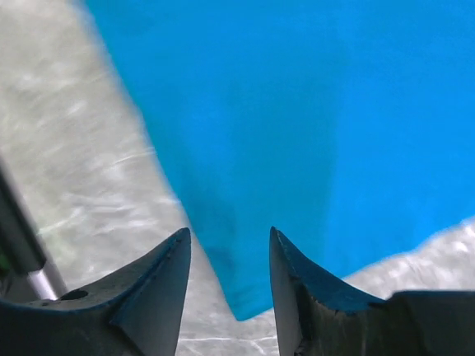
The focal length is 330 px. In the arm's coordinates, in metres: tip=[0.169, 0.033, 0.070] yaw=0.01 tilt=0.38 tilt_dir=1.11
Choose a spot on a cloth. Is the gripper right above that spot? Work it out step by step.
Cloth: pixel (333, 123)
Going straight down, the gripper lands at: (215, 174)
Offset right in the picture ≈ 0.073 m
Offset up in the picture ≈ 0.029 m
Picture right, in the arm's axes = (cos(yaw), sin(yaw)) = (cos(0.01), sin(0.01)) = (1.000, 0.010)
Picture up, in the arm's axes = (-sin(yaw), cos(yaw)) = (-0.010, 1.000)
Move = offset right × picture right + offset up × picture up = 0.073 × (1.000, 0.010) + 0.029 × (-0.010, 1.000) = (0.073, 0.030) m
Target = tip + move = (0.169, 0.033) + (0.073, 0.030) = (0.242, 0.063) m
Length of the move = √(0.073² + 0.030²) = 0.079 m
Lined up (within 0.02 m)? 0.079 ≥ 0.02, so no
